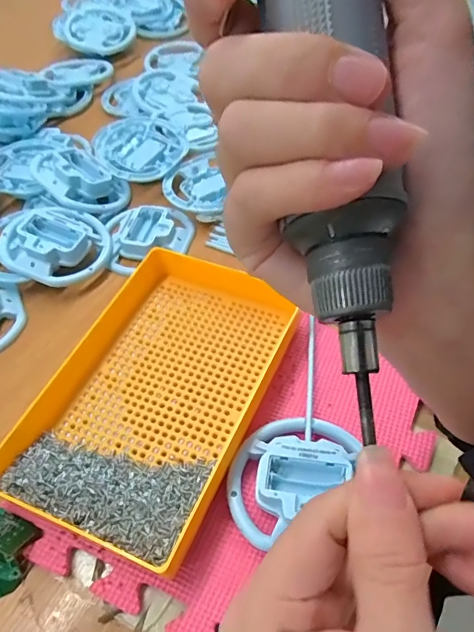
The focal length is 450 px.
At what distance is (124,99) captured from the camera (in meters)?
0.675

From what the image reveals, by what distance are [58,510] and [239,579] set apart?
127 mm

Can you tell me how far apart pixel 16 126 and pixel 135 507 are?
518 millimetres

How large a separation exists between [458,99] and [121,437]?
28.4 centimetres

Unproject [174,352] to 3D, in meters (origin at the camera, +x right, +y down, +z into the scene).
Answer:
(-0.052, 0.036, 0.380)

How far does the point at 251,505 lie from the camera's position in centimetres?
29.7

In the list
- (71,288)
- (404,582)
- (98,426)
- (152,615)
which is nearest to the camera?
(404,582)

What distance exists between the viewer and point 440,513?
0.119 meters

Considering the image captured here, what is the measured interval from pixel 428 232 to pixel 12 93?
2.113ft

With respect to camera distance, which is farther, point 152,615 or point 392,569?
point 152,615

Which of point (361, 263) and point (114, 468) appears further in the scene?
point (114, 468)

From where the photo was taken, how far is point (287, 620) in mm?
108

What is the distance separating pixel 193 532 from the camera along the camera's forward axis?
10.75 inches

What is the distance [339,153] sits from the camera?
11.7cm

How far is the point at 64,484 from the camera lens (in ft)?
0.961

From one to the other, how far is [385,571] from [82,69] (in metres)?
0.783

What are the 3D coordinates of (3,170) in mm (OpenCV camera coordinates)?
(-271, -157, 567)

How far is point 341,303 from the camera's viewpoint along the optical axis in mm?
125

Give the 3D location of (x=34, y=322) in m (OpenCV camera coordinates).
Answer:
(-0.193, 0.014, 0.436)

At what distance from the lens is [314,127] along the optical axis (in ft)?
0.384

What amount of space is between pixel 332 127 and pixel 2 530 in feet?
1.029

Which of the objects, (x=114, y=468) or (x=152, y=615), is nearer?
(x=152, y=615)

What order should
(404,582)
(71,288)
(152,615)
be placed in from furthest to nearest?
(71,288) > (152,615) > (404,582)
